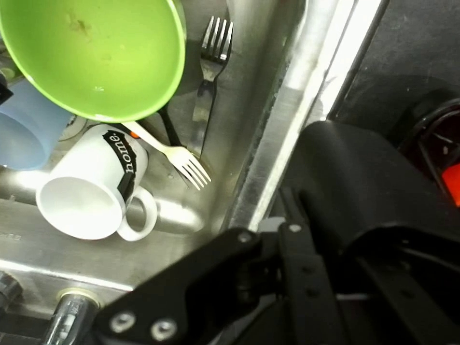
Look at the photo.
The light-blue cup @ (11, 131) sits 381 millimeters from the camera.
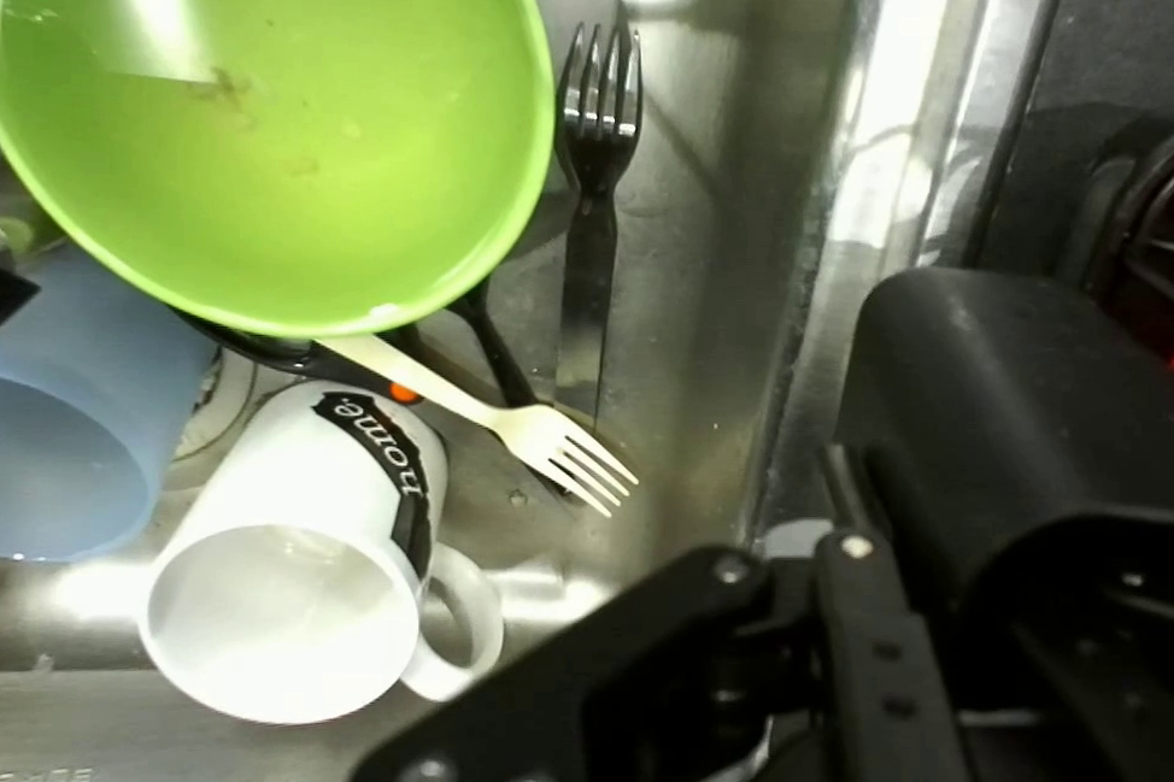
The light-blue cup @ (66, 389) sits 284 millimeters from the camera.
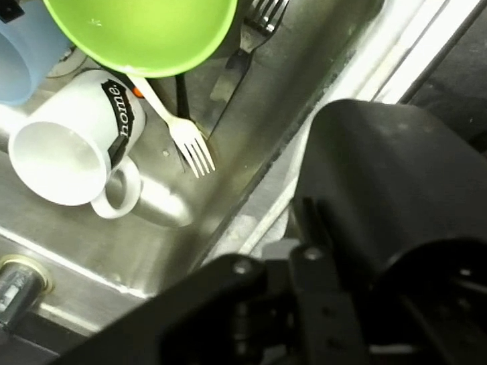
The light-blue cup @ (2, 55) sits 434 millimeters from the camera.
